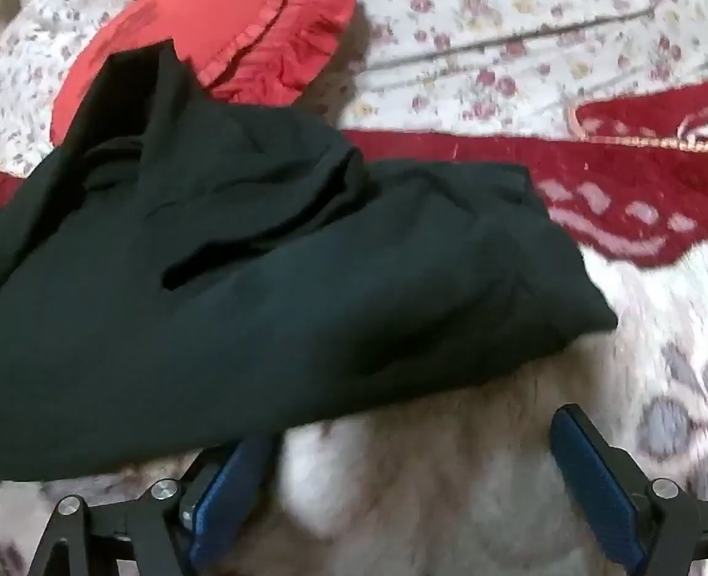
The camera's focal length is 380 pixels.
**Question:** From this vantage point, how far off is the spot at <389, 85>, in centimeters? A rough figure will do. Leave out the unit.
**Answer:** 38

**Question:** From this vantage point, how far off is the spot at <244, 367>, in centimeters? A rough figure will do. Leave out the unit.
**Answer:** 10

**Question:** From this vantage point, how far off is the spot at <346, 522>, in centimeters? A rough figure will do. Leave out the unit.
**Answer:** 7

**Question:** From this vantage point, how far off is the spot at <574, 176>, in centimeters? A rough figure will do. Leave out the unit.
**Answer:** 17

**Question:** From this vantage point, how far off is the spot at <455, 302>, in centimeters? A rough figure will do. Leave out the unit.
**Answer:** 10

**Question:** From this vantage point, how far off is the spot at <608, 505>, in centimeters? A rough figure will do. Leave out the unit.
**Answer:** 6

